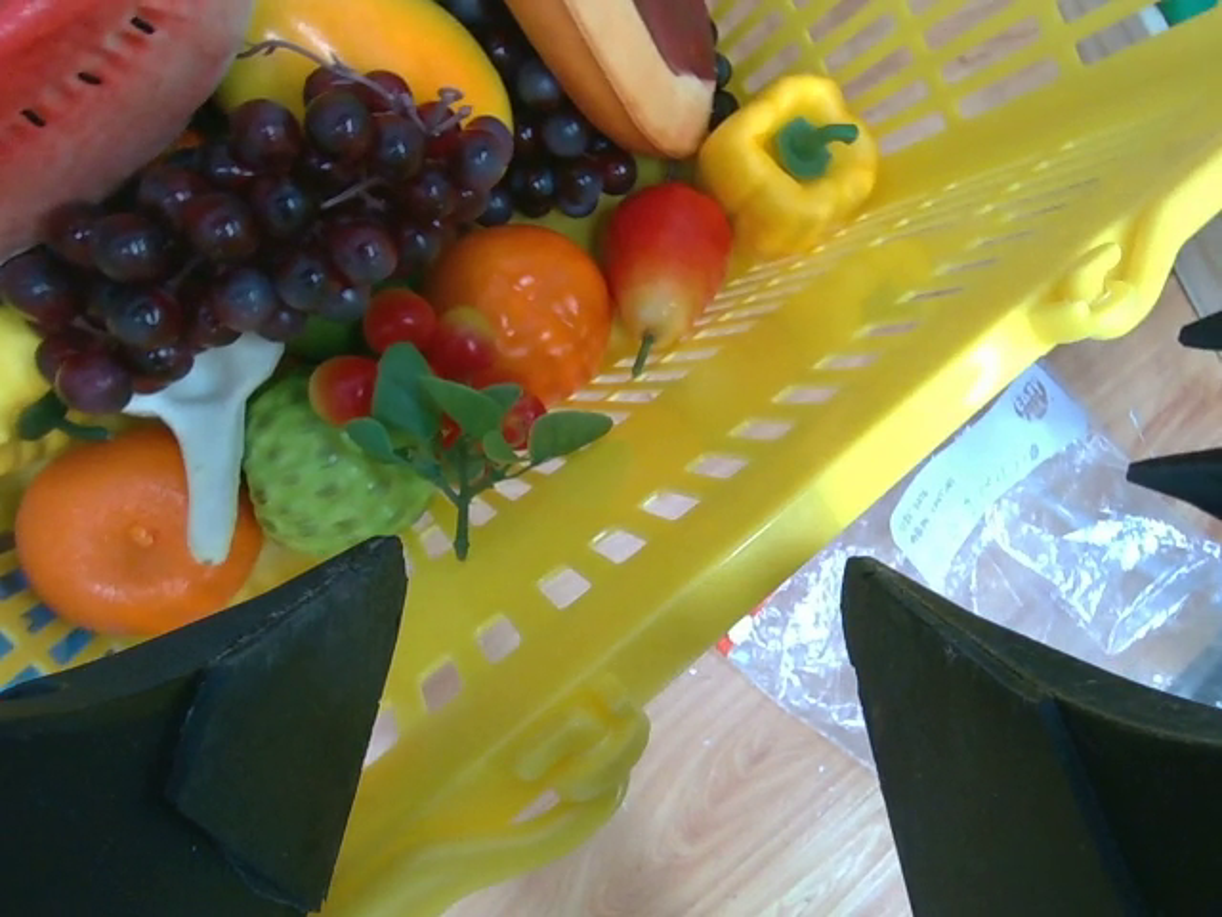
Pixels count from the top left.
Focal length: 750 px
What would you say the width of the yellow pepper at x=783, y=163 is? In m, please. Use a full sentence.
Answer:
The yellow pepper at x=783, y=163 measures 0.064 m across.
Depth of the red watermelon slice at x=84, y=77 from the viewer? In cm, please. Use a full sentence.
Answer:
The red watermelon slice at x=84, y=77 has a depth from the camera of 17.2 cm.
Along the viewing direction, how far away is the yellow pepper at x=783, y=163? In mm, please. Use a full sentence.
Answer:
The range from the camera to the yellow pepper at x=783, y=163 is 322 mm.
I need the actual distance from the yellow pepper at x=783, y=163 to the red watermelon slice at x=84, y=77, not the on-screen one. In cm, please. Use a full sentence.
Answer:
The 3D distance between the yellow pepper at x=783, y=163 and the red watermelon slice at x=84, y=77 comes to 24.9 cm.
